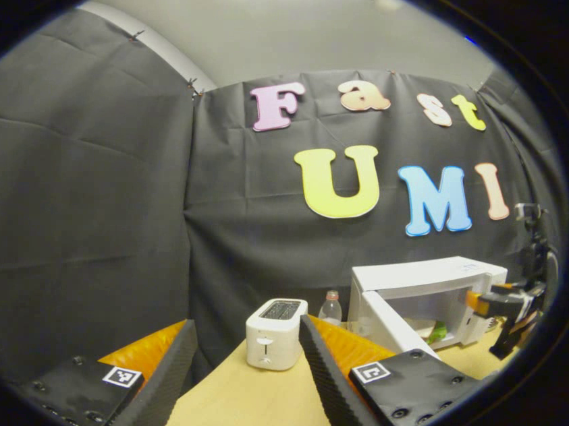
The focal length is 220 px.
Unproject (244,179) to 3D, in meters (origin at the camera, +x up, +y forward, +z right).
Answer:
(0.166, 0.912, -0.169)

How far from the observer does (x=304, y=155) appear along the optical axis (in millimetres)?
891

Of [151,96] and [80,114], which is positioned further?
[151,96]

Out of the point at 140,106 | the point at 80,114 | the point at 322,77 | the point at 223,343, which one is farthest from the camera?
the point at 322,77

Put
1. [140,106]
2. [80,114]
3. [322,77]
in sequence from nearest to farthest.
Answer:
[80,114], [140,106], [322,77]

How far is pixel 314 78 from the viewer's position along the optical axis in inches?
40.09

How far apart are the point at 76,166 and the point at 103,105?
303 millimetres

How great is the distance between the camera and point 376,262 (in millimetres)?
765

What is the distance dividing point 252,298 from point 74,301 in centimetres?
67.6

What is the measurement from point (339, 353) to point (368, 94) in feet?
3.995

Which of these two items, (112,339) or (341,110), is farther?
(341,110)

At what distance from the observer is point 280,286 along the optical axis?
80.4 centimetres

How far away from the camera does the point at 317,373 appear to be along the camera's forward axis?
0.085 meters

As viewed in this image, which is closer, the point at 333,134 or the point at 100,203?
the point at 100,203

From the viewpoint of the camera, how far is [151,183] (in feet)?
2.329

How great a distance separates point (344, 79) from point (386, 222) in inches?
36.08

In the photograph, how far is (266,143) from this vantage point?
947 mm

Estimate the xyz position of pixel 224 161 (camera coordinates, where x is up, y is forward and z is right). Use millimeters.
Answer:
(275, 944, -270)

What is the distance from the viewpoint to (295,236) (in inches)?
32.57

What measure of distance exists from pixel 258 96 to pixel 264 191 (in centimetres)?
66.6

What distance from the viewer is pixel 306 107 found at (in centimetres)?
97.2

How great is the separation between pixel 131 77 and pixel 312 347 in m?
1.124

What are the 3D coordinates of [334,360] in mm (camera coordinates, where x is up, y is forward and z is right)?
(-84, 84, 30)
